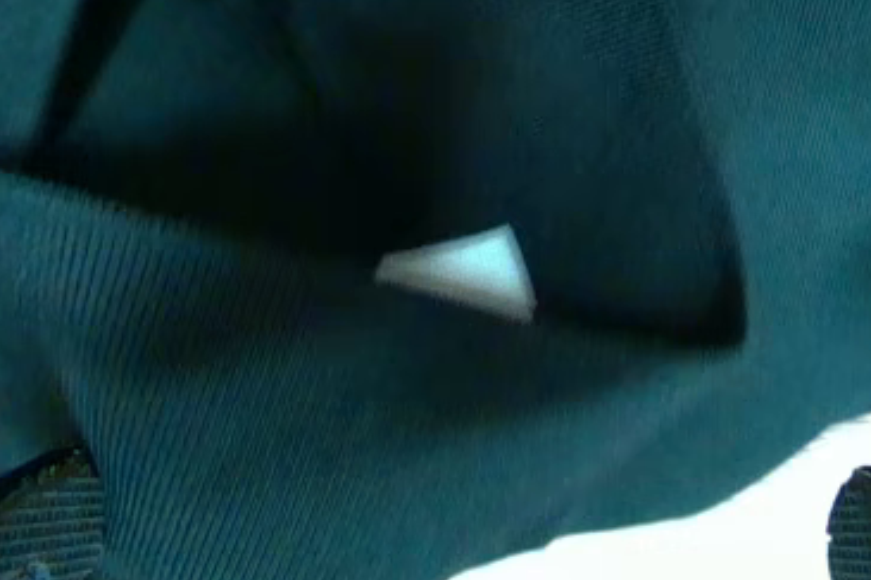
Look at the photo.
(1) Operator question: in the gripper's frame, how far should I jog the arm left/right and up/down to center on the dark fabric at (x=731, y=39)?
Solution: 4.9 centimeters right and 4.0 centimeters up.
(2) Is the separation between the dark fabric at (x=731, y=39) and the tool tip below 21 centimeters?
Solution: Yes.
